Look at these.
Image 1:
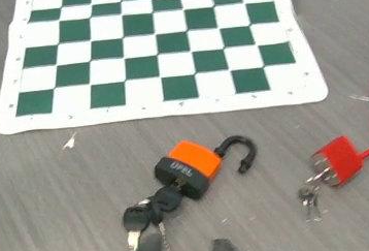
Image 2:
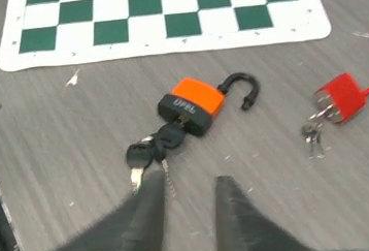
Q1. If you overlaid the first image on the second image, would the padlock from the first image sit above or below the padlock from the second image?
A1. below

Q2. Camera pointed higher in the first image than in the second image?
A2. yes

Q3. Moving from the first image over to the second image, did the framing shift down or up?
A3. down

